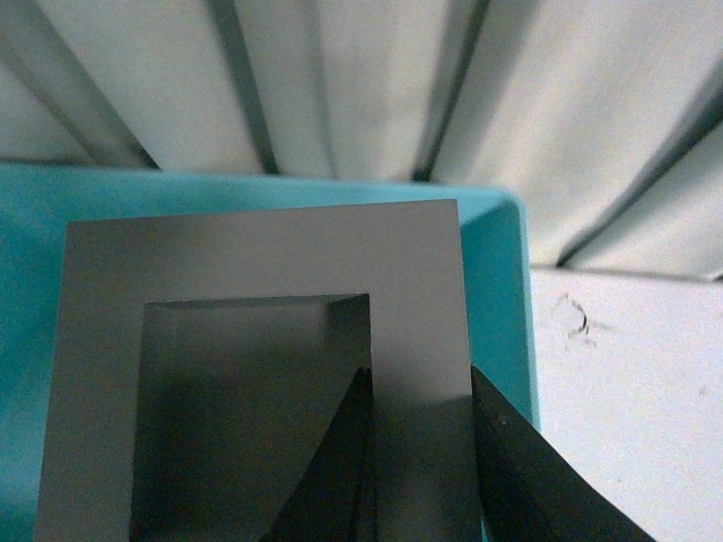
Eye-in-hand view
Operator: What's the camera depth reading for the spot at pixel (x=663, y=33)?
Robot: 149 millimetres.
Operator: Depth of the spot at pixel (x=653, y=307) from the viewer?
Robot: 310 millimetres.
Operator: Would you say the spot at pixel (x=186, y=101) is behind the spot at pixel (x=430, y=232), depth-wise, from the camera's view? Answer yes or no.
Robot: Yes.
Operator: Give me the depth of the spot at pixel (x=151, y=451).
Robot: 95 millimetres.
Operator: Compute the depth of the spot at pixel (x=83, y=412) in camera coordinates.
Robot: 91 millimetres.
